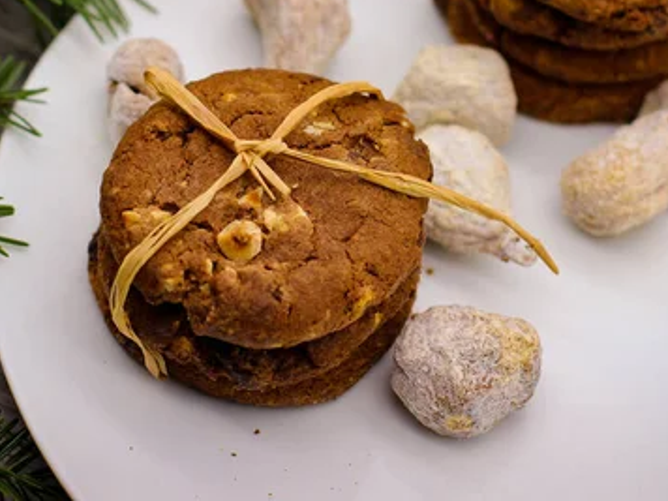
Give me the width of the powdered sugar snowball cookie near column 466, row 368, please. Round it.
3 centimeters
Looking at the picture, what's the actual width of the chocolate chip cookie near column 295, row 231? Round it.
6 centimeters
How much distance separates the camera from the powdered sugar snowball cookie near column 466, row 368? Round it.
35 centimeters
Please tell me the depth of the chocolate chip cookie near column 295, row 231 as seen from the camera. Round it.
35 centimeters
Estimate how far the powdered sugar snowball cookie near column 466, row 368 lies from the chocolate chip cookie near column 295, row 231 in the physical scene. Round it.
4 centimeters
